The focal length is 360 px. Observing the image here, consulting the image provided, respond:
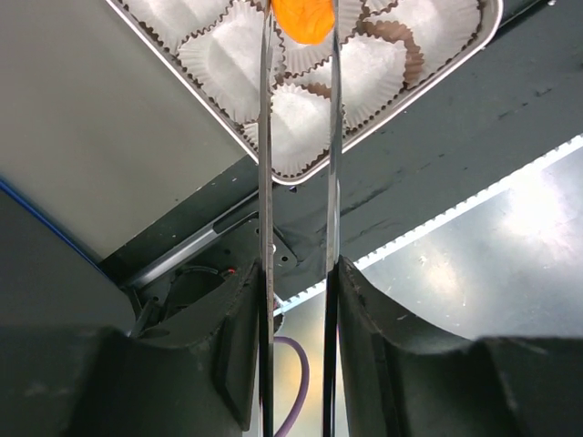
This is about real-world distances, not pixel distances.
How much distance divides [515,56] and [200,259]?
32.4 centimetres

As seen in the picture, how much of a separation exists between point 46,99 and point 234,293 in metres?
0.280

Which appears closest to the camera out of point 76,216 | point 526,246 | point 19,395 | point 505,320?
point 19,395

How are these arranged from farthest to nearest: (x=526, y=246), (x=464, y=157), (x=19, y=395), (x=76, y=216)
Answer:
(x=526, y=246) → (x=76, y=216) → (x=464, y=157) → (x=19, y=395)

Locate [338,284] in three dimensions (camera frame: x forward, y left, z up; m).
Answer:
(0.134, -0.016, -0.025)

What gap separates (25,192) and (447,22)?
0.376 meters

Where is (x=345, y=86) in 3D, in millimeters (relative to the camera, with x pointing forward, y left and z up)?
(259, -36, 97)

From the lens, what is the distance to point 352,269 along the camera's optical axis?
12.9cm

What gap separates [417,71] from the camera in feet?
0.825

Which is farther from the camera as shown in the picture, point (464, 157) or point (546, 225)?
point (546, 225)

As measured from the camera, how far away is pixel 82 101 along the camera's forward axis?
283 mm

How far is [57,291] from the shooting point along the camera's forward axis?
1.161 ft

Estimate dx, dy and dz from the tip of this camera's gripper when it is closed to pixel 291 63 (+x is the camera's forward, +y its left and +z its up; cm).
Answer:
(9.8, 0.5, 12.8)

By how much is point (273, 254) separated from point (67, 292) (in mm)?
211

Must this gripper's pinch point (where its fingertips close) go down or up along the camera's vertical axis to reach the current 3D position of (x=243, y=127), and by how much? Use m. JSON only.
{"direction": "up", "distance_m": 0.088}

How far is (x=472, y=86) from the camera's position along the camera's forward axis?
0.935 ft

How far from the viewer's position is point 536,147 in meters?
0.310

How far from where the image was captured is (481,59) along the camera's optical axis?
276 mm

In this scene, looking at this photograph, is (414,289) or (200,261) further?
(414,289)

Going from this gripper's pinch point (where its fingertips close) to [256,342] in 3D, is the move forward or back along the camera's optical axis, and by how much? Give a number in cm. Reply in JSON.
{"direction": "back", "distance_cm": 2.3}

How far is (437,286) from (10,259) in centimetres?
43.2

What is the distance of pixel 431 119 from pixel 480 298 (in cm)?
21.8

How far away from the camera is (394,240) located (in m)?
0.354

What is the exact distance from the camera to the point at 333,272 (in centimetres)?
13.8

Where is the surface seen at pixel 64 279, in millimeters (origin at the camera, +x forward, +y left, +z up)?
(348, 229, -59)

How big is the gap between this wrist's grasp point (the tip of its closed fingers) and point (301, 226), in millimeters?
196
